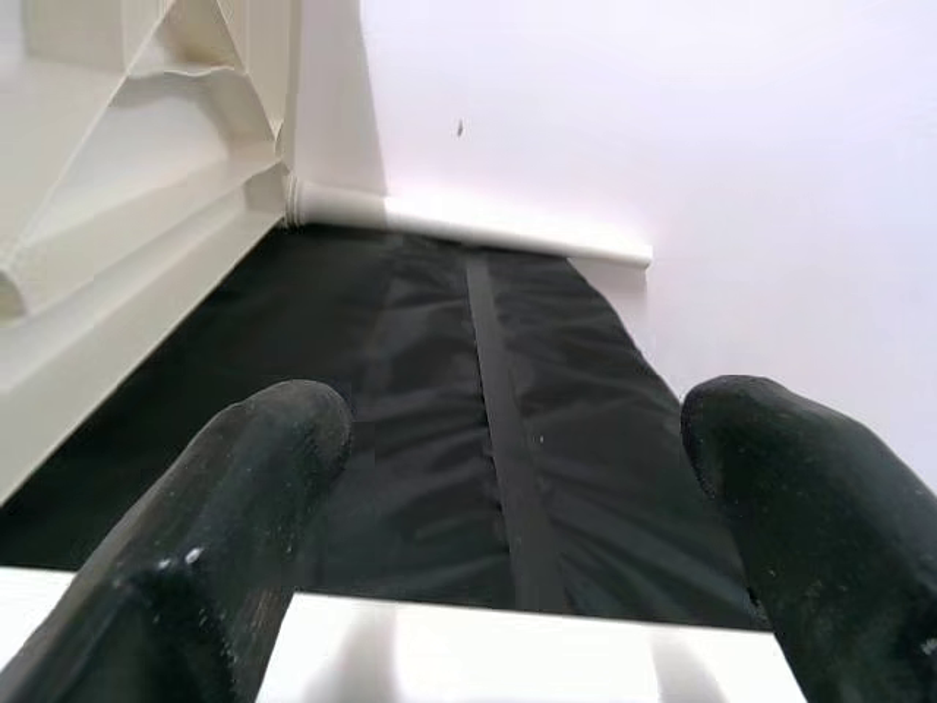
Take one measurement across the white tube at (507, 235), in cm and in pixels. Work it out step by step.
Actual span ≈ 33.5 cm
Opposite edges: (287, 201), (652, 258)
Apparent span = √((652 - 287)² + (258 - 201)²) = 369 px
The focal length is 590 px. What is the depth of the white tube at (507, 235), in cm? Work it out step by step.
Depth = focal length · actual span / apparent span = 590 · 33.5 / 369 = 53.6 cm
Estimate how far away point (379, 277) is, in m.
0.46
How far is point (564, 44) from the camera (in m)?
0.48
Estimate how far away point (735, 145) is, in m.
0.50
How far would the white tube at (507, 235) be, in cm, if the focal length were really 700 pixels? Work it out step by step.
Depth = focal length · actual span / apparent span = 700 · 33.5 / 369 = 63.6 cm
